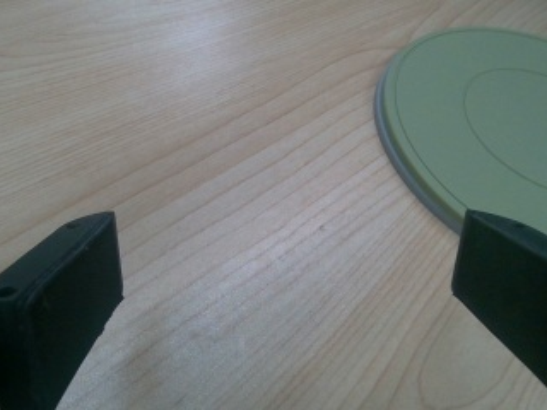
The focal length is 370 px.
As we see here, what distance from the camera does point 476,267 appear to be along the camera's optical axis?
3.48 inches

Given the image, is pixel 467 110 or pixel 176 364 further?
pixel 467 110

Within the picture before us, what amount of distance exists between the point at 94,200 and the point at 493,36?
0.234 meters

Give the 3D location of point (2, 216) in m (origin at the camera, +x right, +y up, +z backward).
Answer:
(-0.102, -0.004, -0.132)

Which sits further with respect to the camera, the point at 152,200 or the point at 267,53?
the point at 267,53

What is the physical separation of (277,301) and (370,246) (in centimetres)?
4.4

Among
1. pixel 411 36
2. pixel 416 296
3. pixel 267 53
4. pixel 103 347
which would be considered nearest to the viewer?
pixel 103 347

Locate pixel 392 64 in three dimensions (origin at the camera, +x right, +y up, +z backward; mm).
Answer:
(61, 74, -198)

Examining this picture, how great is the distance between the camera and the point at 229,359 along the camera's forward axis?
0.391 ft

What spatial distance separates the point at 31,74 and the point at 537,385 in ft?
0.802

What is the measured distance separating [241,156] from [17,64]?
12.2 cm

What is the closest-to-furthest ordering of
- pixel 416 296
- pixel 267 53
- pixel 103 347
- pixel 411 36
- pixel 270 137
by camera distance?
pixel 103 347, pixel 416 296, pixel 270 137, pixel 267 53, pixel 411 36

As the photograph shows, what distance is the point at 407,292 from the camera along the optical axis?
0.465 feet

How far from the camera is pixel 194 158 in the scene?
15.9cm

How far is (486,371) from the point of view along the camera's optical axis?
13.1 centimetres

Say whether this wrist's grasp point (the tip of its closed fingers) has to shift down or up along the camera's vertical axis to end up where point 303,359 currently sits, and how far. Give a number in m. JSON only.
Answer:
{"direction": "down", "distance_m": 0.043}

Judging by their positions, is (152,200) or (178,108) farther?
(178,108)

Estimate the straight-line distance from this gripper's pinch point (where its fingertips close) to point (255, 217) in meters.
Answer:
0.035

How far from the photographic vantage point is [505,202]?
157mm

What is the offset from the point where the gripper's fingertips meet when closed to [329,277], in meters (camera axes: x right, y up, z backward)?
(0.019, -0.019, -0.026)

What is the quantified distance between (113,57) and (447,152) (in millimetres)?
167

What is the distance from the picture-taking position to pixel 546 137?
18.0cm

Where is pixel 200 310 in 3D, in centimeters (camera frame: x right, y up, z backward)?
(-2.5, -3.6, -12.6)

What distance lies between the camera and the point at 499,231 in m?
0.082

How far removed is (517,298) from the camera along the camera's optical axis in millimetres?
79

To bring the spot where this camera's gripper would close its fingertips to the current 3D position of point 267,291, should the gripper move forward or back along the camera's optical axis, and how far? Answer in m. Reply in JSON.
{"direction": "forward", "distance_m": 0.019}

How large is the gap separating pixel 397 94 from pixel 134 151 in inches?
4.99
